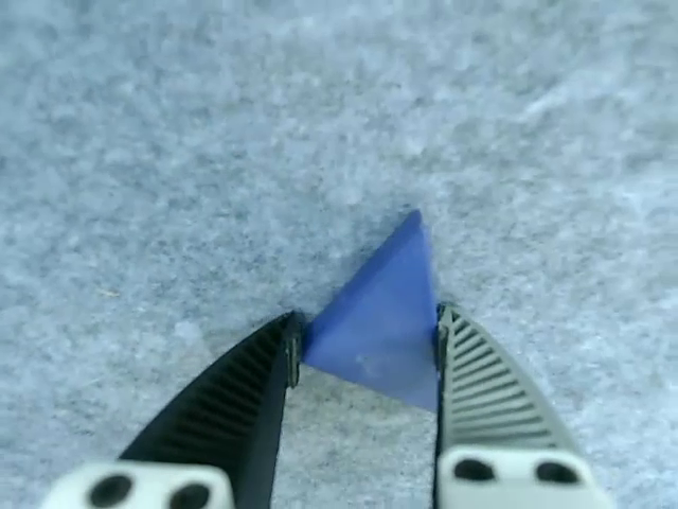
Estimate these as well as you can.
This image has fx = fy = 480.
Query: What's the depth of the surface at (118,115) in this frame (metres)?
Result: about 0.083 metres
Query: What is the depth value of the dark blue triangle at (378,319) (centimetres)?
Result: about 11.0 centimetres
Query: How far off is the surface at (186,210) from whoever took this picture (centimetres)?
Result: about 9.6 centimetres
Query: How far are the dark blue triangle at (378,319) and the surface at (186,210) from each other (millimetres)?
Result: about 48 millimetres
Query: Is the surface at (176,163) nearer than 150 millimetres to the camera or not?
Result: yep
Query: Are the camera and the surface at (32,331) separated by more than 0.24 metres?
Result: nope
